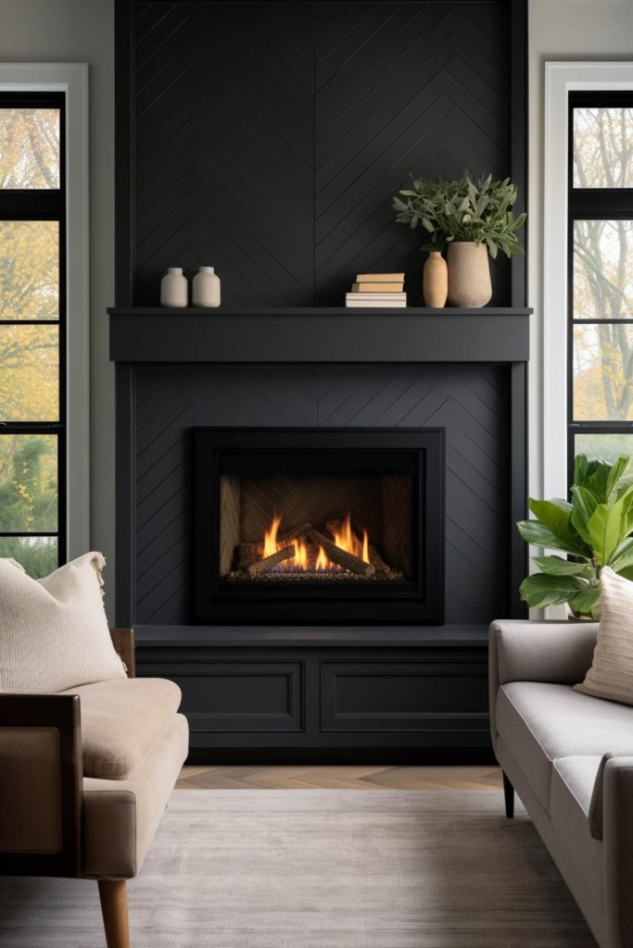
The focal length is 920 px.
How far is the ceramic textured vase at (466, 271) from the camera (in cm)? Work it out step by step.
Endpoints: (468, 241), (470, 309)
Physical size ≈ 27.0 cm
Size in pixels = √((470 - 468)² + (309 - 241)²) = 68 px
Depth = focal length · physical size / size in pixels = 920 · 27.0 / 68 = 365.3 cm
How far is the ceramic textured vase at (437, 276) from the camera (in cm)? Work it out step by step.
Endpoints: (435, 250), (435, 309)
Physical size ≈ 23.3 cm
Size in pixels = 309 - 250 = 59 px
Depth = focal length · physical size / size in pixels = 920 · 23.3 / 59 = 363.3 cm
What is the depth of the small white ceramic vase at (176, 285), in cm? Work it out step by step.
Endpoints: (174, 267), (174, 308)
Physical size ≈ 16.1 cm
Size in pixels = 308 - 267 = 41 px
Depth = focal length · physical size / size in pixels = 920 · 16.1 / 41 = 361.3 cm
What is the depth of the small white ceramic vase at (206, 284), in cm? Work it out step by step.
Endpoints: (206, 266), (206, 308)
Physical size ≈ 16.7 cm
Size in pixels = 308 - 266 = 42 px
Depth = focal length · physical size / size in pixels = 920 · 16.7 / 42 = 365.8 cm
